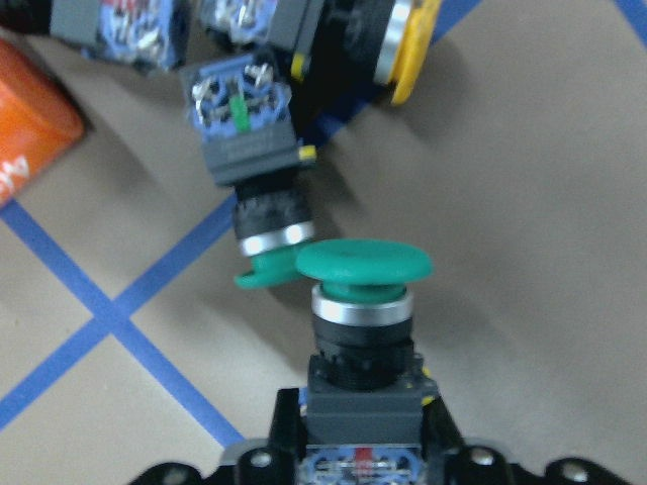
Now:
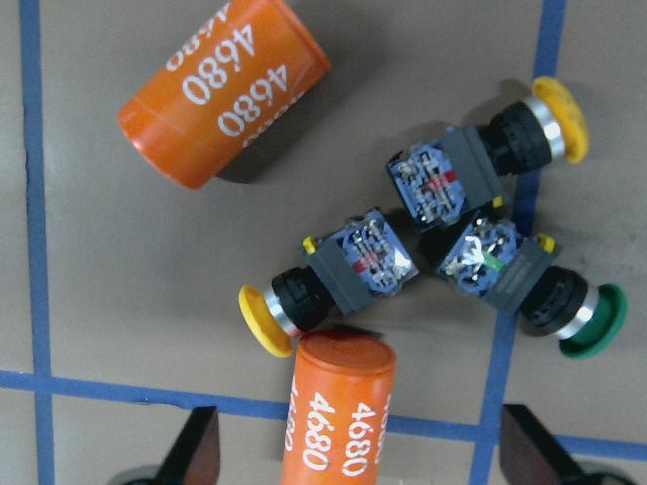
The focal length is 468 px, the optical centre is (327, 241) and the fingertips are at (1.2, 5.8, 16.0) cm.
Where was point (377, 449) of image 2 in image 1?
out of view
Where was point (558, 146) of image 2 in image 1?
[388, 60]
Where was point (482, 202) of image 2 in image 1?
[281, 44]
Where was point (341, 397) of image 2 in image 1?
out of view
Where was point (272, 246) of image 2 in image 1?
out of view
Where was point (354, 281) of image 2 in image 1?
[90, 6]
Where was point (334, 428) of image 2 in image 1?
out of view
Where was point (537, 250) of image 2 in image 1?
[290, 139]
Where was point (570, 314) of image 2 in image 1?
[278, 224]
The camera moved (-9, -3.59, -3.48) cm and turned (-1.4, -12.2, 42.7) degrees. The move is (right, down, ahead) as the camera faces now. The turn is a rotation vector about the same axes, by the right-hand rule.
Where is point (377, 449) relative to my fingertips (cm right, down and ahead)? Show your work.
Same point in image 1: out of view, so can't triangulate
Depth by eye ≈ 21.0 cm
Right of the camera = (x − centre x) × depth ÷ focal length = (377 − 327) × 21.0 ÷ 468 = 2.2 cm
Down from the camera = (y − centre y) × depth ÷ focal length = (449 − 241) × 21.0 ÷ 468 = 9.3 cm
From the fingertips = (right, down, depth) − fingertips = (2.2, 9.3, 21.0) − (1.2, 5.8, 16.0) = (1.0, 3.5, 5.0) cm
Between the fingers? no
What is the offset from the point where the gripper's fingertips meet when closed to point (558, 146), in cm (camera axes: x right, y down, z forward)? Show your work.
Same point in image 1: (388, 60)
Lens distortion: small
Corrected for the turn = (388, 60) rotated by (1.4, 12.2, -42.7) degrees = (334, 15)
Disparity in x = 334 − 558 = -224 px
Pixels from centre = 334 − 327 = 7 px
Depth = (focal length × move right − pixels from centre × move ahead) ÷ disparity = (468 × (-9) − 7 × (-3.48)) ÷ (-224) = (-4212 − (-24.36)) ÷ (-224) = -4187.64 ÷ (-224) = 18.7 cm
Right of the camera = (x − centre x) × depth ÷ focal length = (558 − 327) × 18.7 ÷ 468 = 9.2 cm
Down from the camera = (y − centre y) × depth ÷ focal length = (146 − 241) × 18.7 ÷ 468 = -3.8 cm
From the fingertips = (right, down, depth) − fingertips = (9.2, -3.8, 18.7) − (1.2, 5.8, 16.0) = (8.0, -9.6, 2.7) cm
Between the fingers? no
